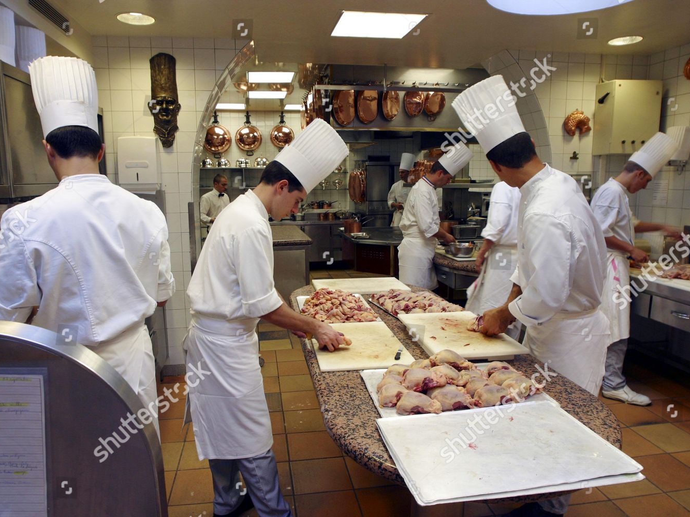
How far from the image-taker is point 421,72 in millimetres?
5937

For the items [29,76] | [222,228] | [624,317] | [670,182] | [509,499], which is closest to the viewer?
[509,499]

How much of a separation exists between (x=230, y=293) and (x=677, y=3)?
12.5ft

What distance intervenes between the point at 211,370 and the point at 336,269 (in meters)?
7.54

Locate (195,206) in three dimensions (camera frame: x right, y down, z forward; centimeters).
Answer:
(-135, -47, 427)

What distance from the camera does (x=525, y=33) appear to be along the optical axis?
13.7 feet

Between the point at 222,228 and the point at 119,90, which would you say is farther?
the point at 119,90

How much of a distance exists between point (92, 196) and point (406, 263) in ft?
12.5

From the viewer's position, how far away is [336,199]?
10.8 meters

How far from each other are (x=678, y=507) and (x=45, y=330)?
3161 millimetres

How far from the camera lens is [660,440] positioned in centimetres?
330

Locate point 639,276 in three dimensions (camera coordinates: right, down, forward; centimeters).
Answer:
(237, 14, 395)

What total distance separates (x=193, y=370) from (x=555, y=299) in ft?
5.31

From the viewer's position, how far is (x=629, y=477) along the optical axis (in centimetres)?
117

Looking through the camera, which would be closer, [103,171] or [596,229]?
[596,229]

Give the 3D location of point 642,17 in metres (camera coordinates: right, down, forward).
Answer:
(2.32, -1.88, 3.82)

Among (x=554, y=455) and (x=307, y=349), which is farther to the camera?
(x=307, y=349)

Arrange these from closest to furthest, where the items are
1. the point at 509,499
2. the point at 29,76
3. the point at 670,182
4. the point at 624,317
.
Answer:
the point at 509,499
the point at 29,76
the point at 624,317
the point at 670,182

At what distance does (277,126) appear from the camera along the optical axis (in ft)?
34.4

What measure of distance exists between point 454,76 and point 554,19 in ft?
7.40

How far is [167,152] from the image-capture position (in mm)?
4064

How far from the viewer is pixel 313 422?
354 centimetres

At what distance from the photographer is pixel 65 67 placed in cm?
215
